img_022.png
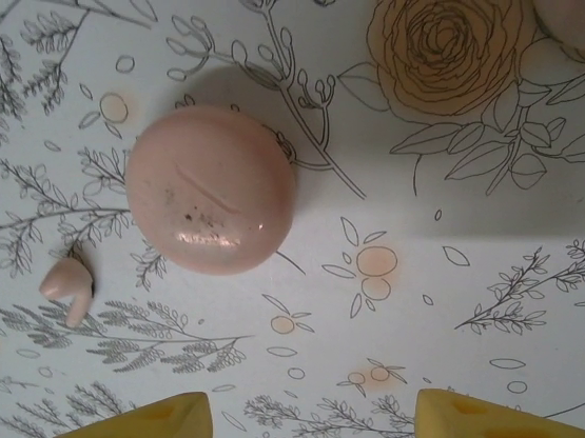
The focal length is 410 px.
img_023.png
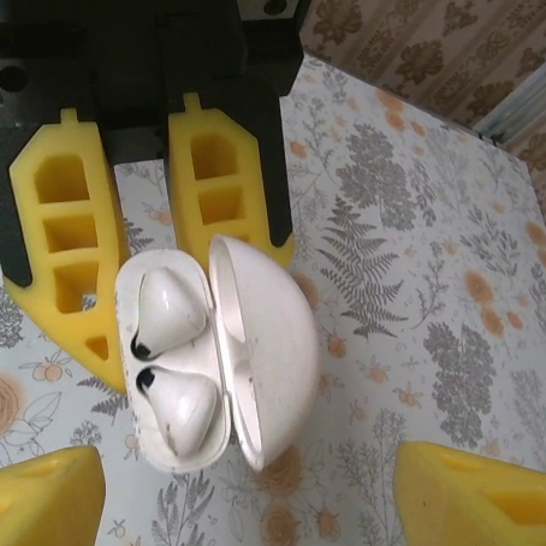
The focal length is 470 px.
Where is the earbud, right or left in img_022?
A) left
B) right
A

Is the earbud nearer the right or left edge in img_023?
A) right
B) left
B

